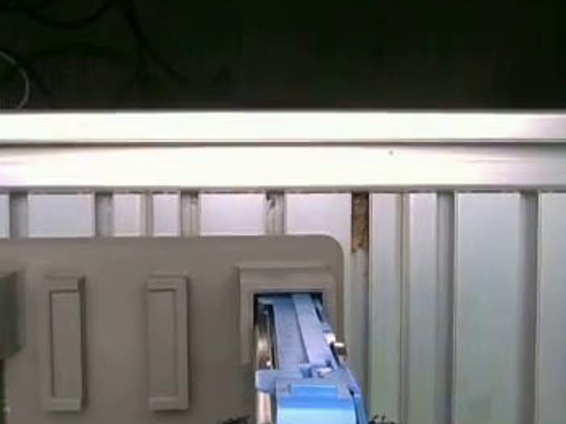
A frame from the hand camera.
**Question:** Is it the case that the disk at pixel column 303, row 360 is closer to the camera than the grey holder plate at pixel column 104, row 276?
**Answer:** yes

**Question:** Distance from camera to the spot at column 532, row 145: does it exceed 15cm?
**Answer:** yes

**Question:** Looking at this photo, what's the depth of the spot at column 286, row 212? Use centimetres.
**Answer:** roughly 29.6cm

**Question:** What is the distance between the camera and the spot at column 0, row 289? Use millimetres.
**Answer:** roughly 264mm

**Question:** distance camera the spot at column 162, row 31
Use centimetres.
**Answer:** roughly 109.1cm

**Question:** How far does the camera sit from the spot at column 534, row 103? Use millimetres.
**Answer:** roughly 1148mm

